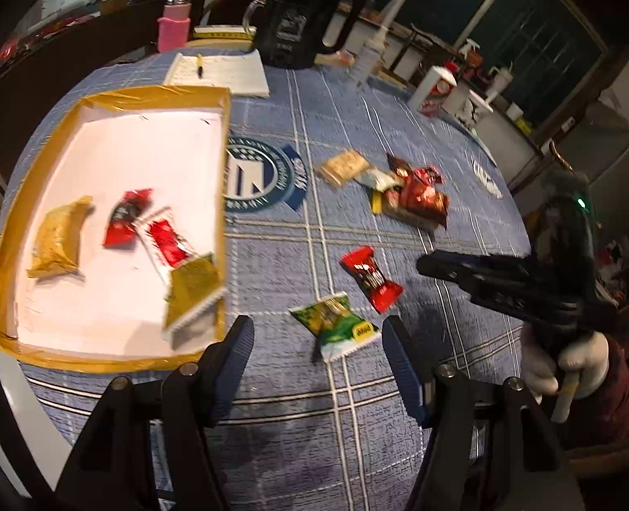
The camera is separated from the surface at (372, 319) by 23 cm.
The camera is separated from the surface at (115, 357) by 13 cm.
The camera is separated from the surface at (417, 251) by 29 cm.
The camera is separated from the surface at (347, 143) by 35 cm.
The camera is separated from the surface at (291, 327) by 20 cm.
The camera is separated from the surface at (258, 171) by 27 cm.
